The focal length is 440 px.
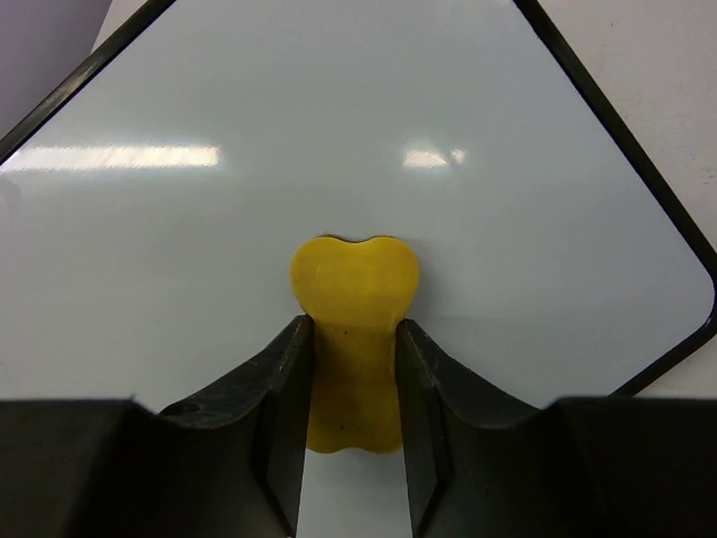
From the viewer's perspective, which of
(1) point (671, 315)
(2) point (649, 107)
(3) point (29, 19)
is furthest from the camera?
(3) point (29, 19)

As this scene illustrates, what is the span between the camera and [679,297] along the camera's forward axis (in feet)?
0.559

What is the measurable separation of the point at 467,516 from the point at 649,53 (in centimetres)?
25.4

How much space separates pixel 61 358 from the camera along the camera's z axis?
16.6 centimetres

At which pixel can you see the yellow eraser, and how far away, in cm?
(353, 280), 13.6 cm

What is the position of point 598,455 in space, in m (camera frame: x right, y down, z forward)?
(0.018, 0.014, 0.032)

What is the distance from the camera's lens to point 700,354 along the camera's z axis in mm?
170

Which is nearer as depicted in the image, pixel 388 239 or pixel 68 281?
pixel 388 239

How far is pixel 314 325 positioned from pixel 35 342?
113 mm

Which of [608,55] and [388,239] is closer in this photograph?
[388,239]

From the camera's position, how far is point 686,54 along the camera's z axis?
0.697 feet

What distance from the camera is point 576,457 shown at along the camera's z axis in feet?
0.106

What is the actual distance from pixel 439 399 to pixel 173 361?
0.134 meters

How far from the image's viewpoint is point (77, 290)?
0.173 metres

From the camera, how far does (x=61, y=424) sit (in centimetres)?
3.4

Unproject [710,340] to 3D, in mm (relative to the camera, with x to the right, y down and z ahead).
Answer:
(138, 28, 170)

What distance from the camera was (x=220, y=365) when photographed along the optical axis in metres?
0.177

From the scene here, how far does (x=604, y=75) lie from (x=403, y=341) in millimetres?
200
